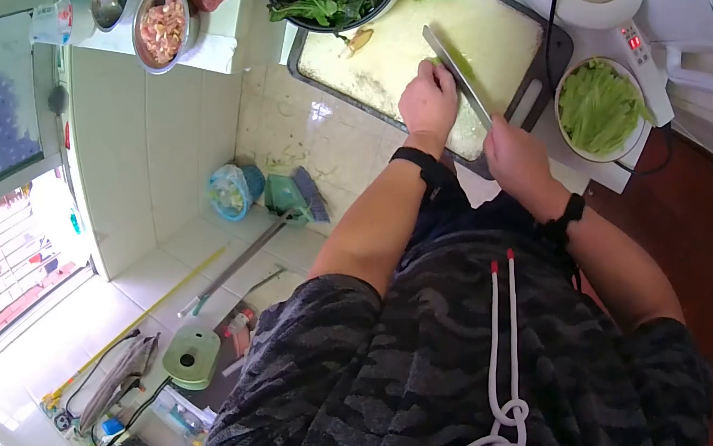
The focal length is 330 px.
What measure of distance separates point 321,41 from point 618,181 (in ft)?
1.892

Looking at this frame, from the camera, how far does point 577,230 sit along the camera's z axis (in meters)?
0.329

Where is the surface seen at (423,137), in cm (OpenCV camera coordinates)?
(9.4, -11.8, 44.3)

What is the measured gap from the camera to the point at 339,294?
0.987ft

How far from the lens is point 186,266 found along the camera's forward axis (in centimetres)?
126.4

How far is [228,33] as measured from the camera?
0.396 metres

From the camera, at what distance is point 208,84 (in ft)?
3.794

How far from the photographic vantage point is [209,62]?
429 mm

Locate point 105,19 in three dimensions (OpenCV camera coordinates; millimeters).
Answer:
(-471, -378, 396)

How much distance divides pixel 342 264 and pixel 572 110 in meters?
0.386

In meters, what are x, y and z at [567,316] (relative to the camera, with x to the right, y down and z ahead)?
(0.207, 0.095, 0.265)

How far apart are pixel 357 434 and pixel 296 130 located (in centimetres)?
137.0

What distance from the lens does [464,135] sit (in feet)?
1.654

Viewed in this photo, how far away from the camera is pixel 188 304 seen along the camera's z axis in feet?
3.454

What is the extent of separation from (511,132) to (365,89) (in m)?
0.256

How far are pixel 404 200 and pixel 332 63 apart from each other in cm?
28.8

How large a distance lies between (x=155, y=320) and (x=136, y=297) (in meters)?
0.137

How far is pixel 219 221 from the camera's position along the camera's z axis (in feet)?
4.755
